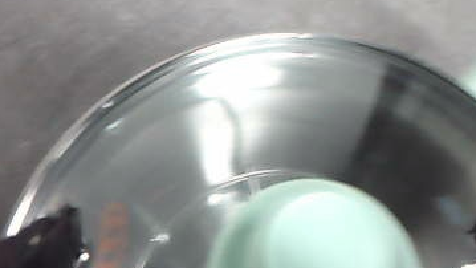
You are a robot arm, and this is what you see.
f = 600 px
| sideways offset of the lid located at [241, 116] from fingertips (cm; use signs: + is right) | -1.4 |
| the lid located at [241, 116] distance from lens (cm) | 19.9 |
